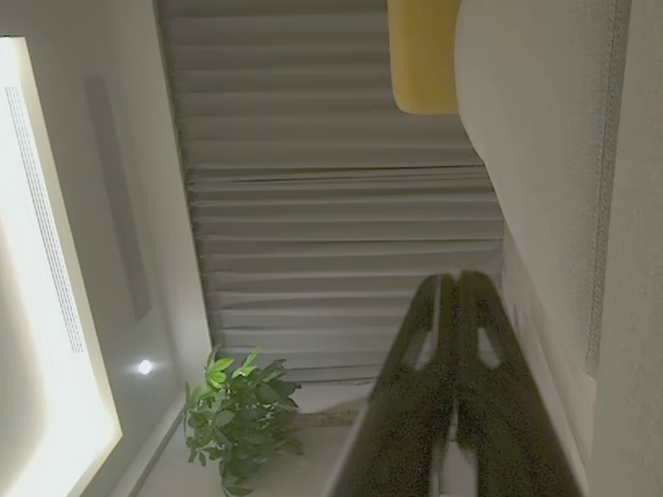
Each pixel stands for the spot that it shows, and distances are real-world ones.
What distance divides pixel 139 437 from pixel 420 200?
2.338 metres

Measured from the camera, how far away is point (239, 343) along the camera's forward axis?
4498 millimetres

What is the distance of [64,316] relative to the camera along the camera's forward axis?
3.433m

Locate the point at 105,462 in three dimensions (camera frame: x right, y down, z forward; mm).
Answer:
(-1253, 1211, 3704)

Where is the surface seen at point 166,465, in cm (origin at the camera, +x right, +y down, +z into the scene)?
(-97.6, 131.9, 390.7)

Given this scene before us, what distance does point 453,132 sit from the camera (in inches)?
144.64

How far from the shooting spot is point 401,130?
373.5 centimetres

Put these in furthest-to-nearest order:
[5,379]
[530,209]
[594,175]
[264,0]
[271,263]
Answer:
[271,263], [264,0], [5,379], [530,209], [594,175]

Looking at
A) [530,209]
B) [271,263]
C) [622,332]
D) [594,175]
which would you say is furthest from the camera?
[271,263]

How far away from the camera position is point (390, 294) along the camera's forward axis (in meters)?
4.180

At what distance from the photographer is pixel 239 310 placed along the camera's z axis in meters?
4.398

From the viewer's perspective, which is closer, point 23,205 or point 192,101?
point 23,205

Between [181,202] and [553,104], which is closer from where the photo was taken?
[553,104]

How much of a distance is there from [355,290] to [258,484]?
1.354m

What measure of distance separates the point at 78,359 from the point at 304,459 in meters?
1.375

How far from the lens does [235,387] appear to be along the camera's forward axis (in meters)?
3.733

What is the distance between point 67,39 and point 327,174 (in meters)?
1.549

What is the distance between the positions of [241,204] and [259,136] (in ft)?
1.561

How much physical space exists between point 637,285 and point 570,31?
1.155ft

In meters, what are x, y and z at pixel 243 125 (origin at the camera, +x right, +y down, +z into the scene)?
(-0.527, -0.763, 3.900)

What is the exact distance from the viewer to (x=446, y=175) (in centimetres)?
379.0

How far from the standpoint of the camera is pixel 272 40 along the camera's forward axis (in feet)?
12.085

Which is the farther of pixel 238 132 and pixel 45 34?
pixel 238 132
